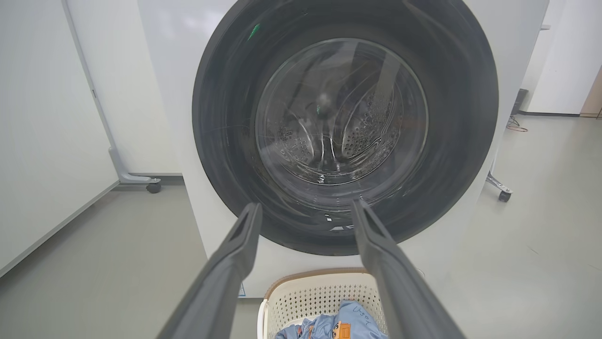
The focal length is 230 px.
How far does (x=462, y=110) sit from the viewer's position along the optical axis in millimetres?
353

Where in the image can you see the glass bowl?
[338, 113]

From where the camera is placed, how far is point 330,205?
0.481 metres

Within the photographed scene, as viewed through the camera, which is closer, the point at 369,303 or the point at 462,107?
the point at 462,107

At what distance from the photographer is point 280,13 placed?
0.301 metres

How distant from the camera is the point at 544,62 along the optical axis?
2.362m

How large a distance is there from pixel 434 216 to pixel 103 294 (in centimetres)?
87.7

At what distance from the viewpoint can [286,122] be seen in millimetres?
430

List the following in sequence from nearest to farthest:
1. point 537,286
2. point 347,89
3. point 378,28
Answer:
point 378,28
point 347,89
point 537,286

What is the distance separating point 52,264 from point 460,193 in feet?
3.864

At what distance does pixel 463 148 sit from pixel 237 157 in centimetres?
38.7

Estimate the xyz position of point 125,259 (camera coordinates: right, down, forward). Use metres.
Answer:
(-0.578, 0.260, 0.744)

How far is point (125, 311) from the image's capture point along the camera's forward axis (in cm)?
59.0

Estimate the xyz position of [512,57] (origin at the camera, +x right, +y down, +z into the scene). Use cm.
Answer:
(33.6, -19.5, 34.8)

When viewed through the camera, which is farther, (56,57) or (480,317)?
(56,57)

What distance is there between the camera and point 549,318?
0.567 m

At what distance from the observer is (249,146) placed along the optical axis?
1.371ft

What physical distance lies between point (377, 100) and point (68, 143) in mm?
1115
